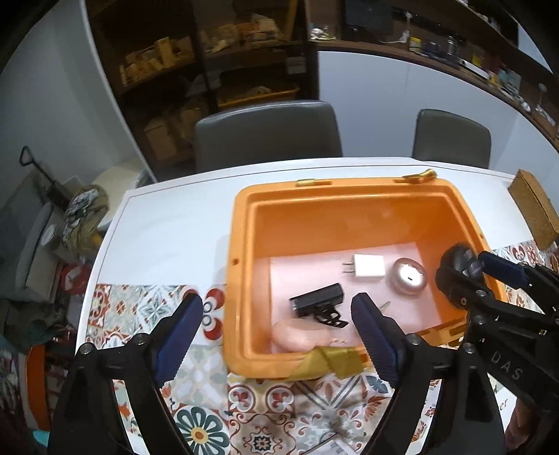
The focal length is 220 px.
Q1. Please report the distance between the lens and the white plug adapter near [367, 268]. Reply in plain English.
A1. Approximately 280 mm.

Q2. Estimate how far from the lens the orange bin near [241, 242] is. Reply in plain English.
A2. Close to 198 mm.

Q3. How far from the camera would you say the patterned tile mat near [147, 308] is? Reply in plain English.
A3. Roughly 315 mm.

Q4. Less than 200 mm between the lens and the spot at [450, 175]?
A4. no

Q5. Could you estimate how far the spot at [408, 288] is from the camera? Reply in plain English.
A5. Estimated at 258 mm.

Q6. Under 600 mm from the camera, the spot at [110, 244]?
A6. yes

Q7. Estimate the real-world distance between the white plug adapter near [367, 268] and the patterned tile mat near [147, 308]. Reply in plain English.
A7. It comes to 366 mm.

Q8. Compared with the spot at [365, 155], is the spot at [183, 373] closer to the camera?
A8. yes

